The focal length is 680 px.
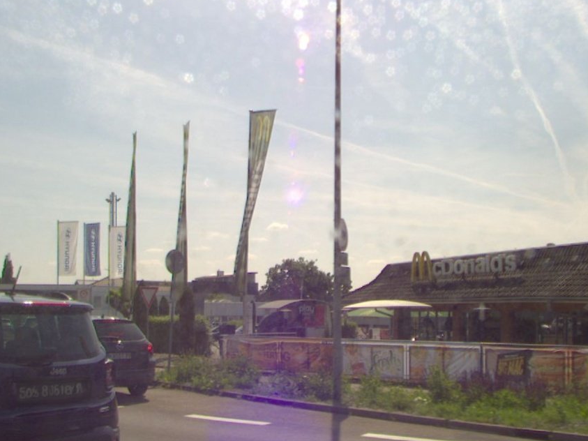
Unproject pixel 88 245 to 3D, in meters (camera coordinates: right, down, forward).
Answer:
(-14.51, 1.72, 48.17)

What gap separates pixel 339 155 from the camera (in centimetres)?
1304

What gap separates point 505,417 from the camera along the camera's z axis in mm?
9259

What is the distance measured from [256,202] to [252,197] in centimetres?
29

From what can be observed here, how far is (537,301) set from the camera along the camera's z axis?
21578mm

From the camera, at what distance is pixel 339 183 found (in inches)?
510

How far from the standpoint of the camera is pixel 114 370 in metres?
4.91

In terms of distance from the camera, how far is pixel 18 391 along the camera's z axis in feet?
14.0

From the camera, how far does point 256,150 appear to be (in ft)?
86.0

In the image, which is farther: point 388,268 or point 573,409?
point 388,268

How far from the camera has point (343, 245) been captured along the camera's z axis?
42.7 ft

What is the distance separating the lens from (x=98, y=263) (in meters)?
47.5

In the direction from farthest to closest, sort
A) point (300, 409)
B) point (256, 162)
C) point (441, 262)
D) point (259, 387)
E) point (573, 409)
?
point (441, 262)
point (256, 162)
point (259, 387)
point (300, 409)
point (573, 409)

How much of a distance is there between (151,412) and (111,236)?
1573 inches

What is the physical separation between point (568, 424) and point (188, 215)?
20683mm

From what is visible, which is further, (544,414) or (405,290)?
(405,290)

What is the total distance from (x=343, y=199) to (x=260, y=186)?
12.7 metres

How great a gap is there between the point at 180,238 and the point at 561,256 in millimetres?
13888

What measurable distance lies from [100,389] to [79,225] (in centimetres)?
4450

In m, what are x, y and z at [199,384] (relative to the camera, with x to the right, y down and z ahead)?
(-1.95, 3.24, 13.88)

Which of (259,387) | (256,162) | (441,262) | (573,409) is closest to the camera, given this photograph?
(573,409)

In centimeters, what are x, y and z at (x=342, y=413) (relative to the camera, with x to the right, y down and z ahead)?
(76, 292, 1060)

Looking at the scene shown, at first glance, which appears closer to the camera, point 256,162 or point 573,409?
point 573,409
